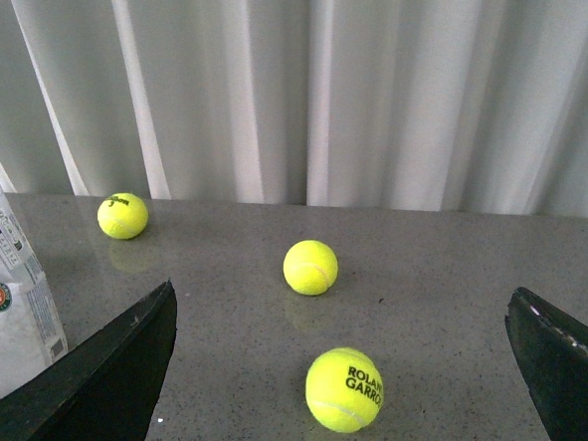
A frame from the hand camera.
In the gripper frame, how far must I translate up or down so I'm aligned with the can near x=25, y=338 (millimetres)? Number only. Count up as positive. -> -197
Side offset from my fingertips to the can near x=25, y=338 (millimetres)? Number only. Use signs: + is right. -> -246
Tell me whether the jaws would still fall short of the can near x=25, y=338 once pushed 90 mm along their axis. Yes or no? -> Yes
